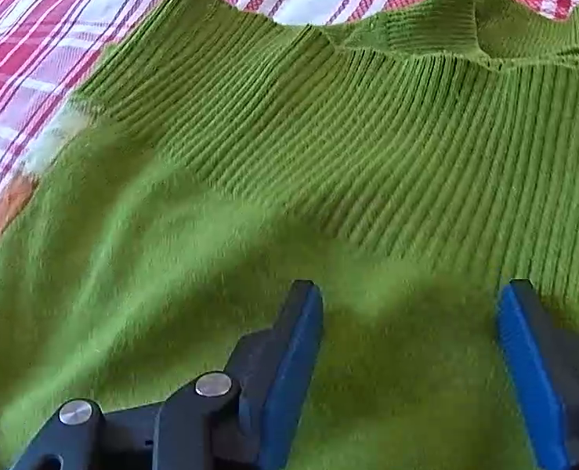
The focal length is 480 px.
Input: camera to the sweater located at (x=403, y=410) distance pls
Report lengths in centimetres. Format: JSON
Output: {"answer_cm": 10.5}
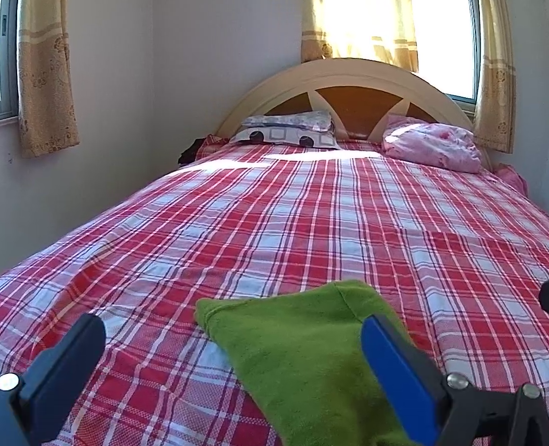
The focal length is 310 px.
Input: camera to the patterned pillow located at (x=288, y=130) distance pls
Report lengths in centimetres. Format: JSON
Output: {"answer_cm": 162.2}
